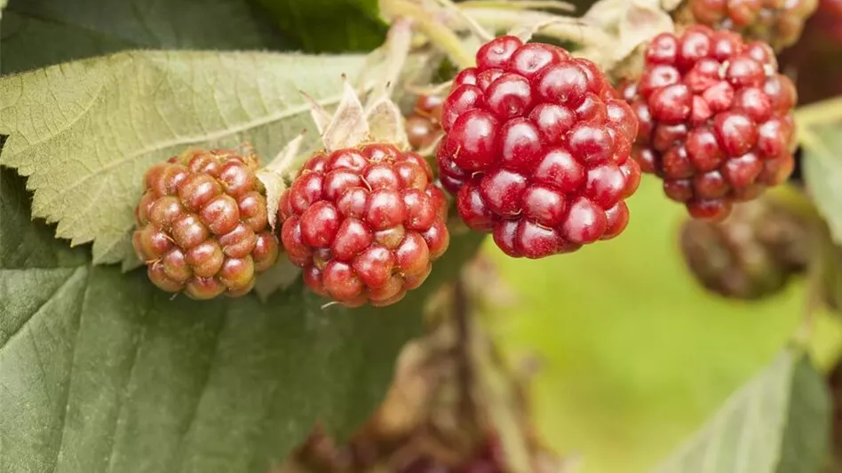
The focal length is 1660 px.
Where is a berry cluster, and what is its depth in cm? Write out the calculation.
Location: (537, 149)
Edges: (486, 45), (584, 243)
Size in pixels = √((584 - 486)² + (243 - 45)²) = 221 px
Real size ≈ 1.6 cm
Distance from the camera = focal length · real size / size in pixels = 1660 · 1.6 / 221 = 12.0 cm
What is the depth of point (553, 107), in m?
0.121
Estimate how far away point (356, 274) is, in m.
0.122
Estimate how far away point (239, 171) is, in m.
0.126
